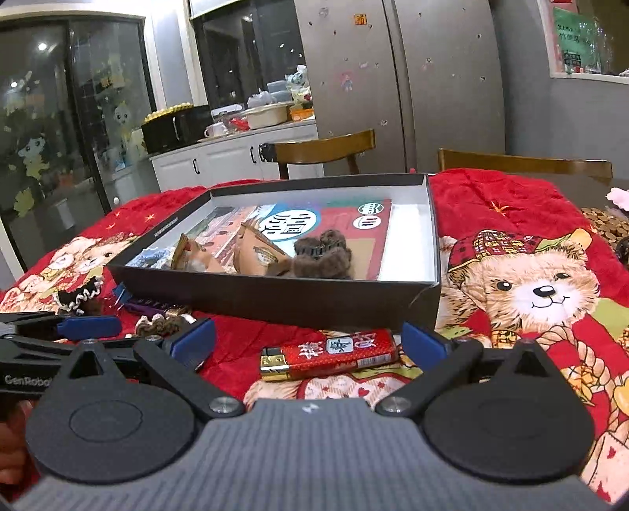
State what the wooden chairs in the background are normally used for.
They are normally used for sitting on.

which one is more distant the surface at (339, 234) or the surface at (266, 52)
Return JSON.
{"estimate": "surface at (266, 52)"}

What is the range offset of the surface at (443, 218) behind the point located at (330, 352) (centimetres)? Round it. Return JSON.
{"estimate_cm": 13}

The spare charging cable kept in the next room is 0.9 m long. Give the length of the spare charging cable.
0.9 m

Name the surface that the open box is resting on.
It is resting on a red cloth printed with cartoon bears.

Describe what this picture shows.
A black-rimmed open box with a fuzzy brown item and small packets inside sits on a red bear-patterned cloth in front of a gripper, with chairs and a white cabinet behind.

